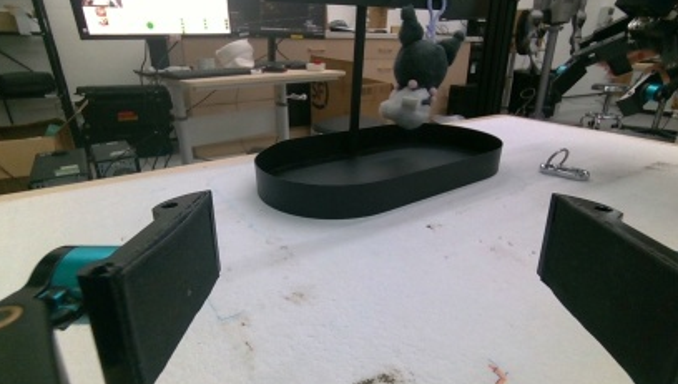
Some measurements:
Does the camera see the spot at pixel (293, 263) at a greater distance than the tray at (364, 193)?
no
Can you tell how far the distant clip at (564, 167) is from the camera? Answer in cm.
40.5 centimeters
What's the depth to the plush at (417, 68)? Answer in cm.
41.8 centimeters
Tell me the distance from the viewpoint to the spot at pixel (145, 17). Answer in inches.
56.7 inches
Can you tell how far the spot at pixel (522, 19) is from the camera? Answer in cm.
312.7 centimeters
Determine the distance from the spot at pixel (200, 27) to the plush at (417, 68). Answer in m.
1.488 meters
